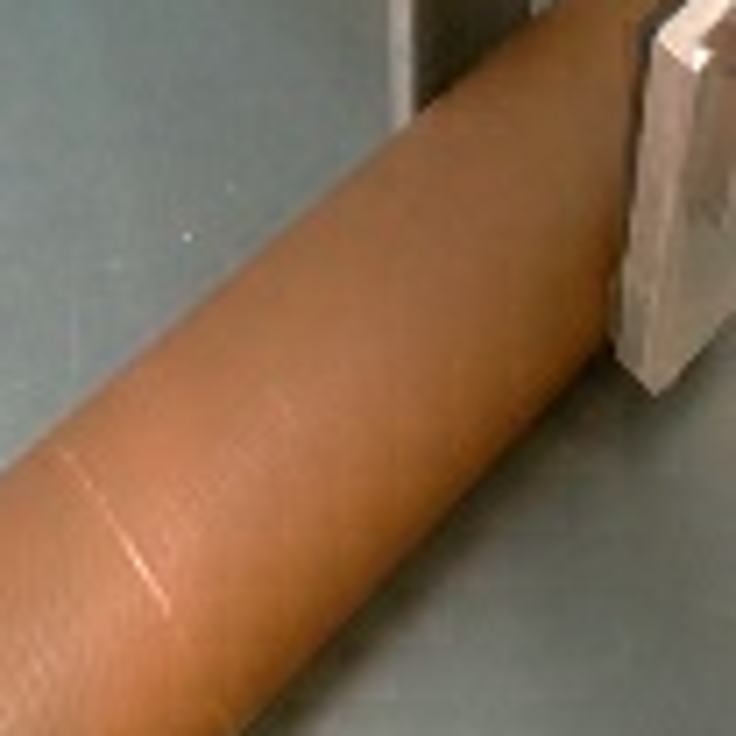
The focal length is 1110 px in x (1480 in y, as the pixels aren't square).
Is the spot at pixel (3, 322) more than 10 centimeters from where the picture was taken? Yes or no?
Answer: yes
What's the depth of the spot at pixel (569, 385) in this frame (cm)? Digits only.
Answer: 14.4
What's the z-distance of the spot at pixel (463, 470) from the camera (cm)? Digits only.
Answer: 12.8
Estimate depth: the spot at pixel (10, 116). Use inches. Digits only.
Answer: 7.1
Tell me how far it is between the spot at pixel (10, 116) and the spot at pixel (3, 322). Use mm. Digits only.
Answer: 32
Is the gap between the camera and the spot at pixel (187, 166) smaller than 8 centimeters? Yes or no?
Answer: no
